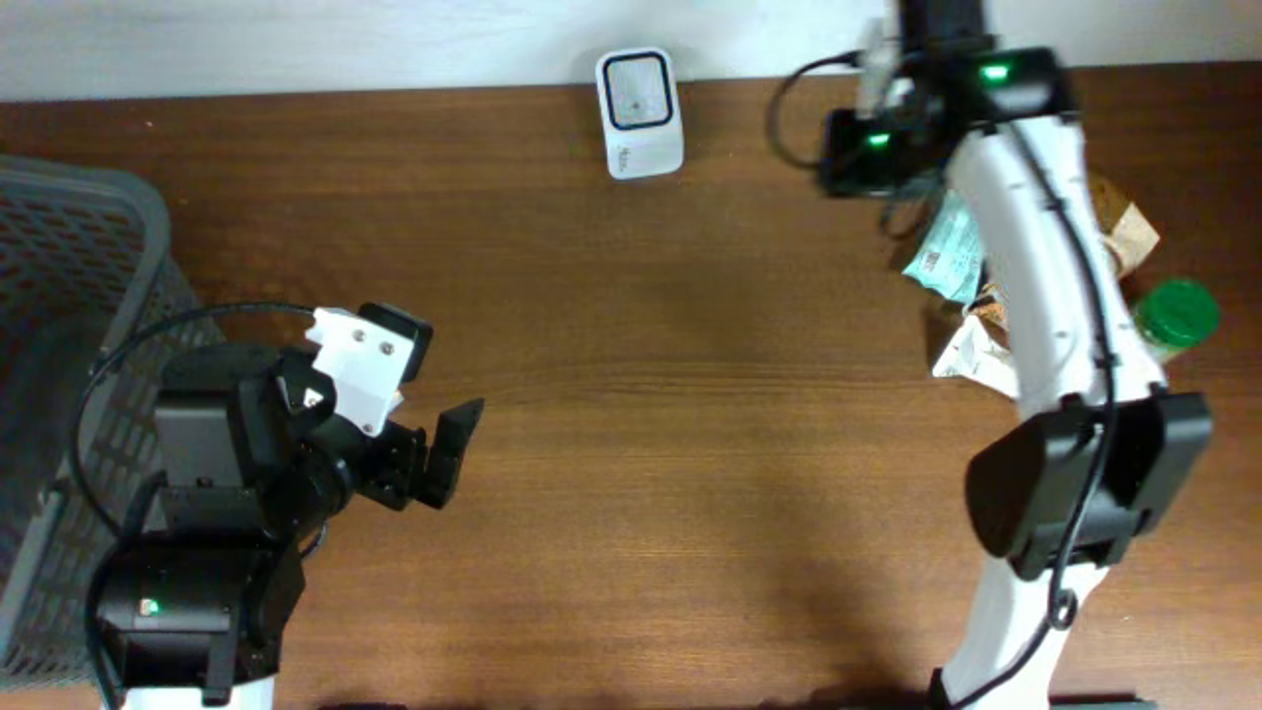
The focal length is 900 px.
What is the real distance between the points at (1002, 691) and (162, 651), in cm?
52.9
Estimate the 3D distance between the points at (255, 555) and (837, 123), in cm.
52.6
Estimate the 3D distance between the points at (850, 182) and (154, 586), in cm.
55.4
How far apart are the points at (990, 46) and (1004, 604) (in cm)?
36.8
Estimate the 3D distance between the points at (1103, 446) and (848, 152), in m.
0.304
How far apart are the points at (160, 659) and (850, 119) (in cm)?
59.5
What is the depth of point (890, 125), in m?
0.676
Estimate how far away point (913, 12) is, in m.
0.622
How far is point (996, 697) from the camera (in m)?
0.631
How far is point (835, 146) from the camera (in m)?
0.716
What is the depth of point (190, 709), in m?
0.410
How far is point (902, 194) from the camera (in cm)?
73.3
